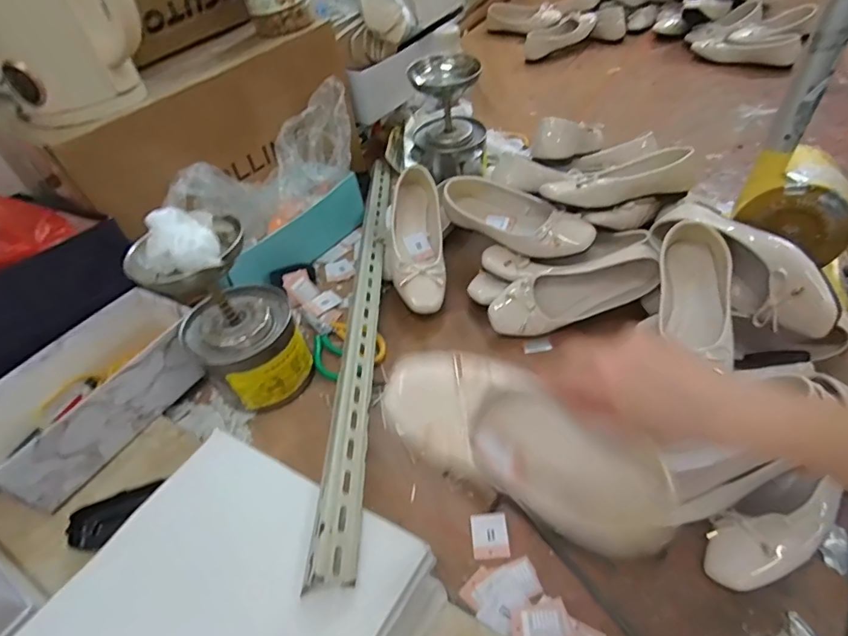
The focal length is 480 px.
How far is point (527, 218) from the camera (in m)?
0.702
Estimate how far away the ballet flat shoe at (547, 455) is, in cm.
38.2
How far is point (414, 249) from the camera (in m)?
0.731
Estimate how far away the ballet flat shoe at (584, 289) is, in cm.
69.8
